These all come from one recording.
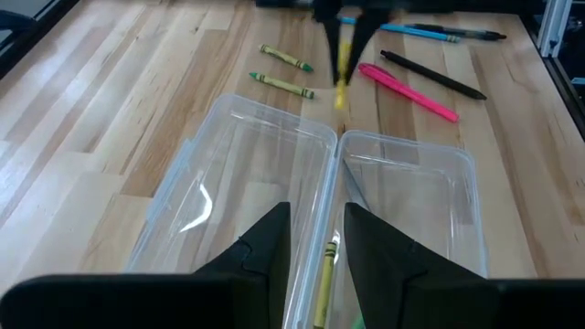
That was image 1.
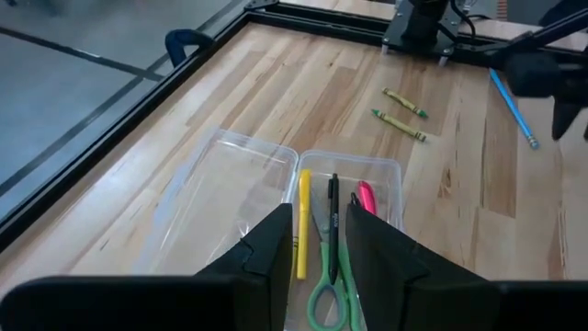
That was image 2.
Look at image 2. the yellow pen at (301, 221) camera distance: 358 mm
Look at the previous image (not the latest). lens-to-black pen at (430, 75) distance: 408 mm
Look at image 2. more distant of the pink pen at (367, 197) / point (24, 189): point (24, 189)
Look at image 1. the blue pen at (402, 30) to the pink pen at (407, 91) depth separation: 85 mm
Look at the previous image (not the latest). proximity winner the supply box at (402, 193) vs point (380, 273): point (380, 273)
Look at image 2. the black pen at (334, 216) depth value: 364 mm
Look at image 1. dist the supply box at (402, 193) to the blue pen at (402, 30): 299 mm
